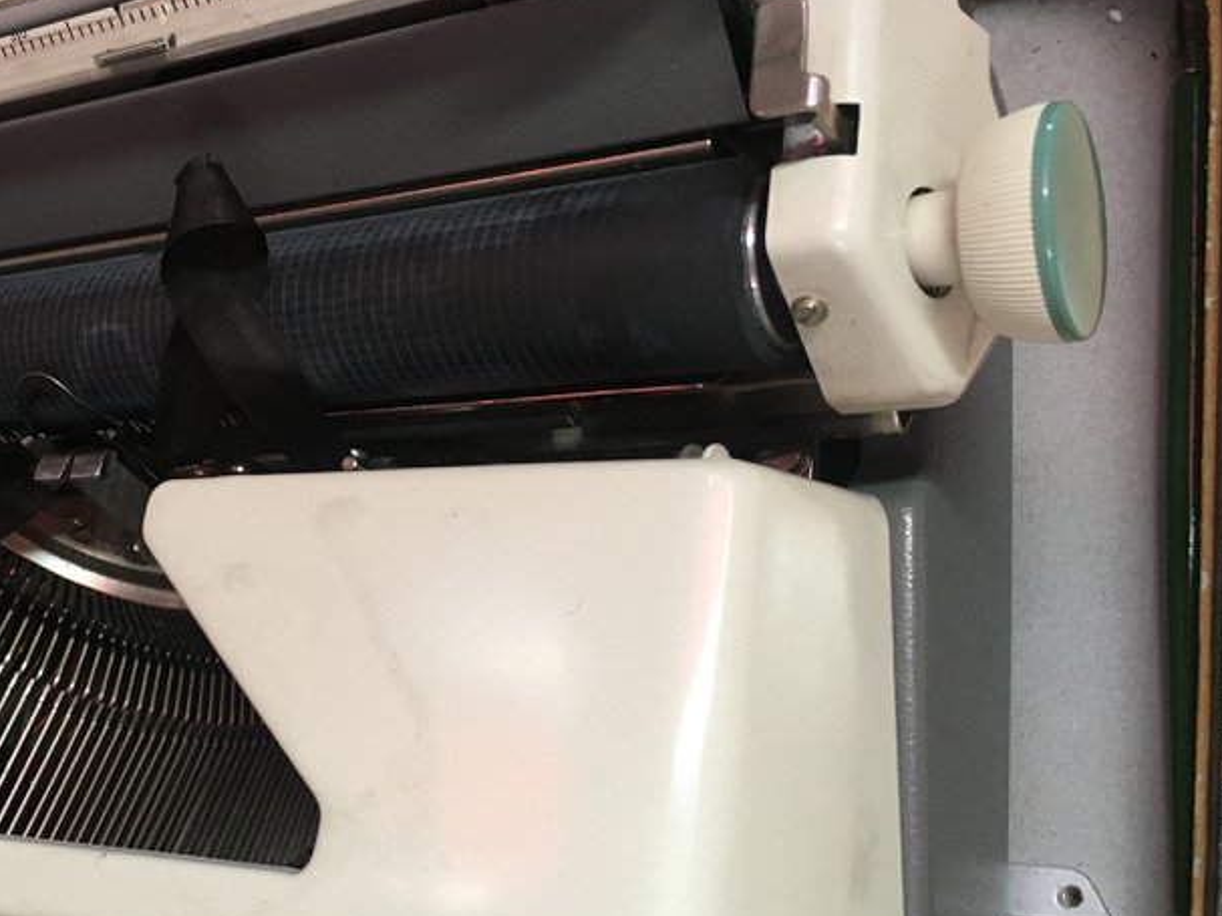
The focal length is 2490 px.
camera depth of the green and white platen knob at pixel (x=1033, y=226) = 43.0 centimeters.
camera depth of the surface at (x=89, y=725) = 56.5 centimeters.
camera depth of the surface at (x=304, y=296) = 49.9 centimeters.
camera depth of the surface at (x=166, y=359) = 51.3 centimeters.
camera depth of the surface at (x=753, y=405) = 48.1 centimeters.
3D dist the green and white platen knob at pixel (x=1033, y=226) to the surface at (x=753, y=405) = 7.0 centimeters.
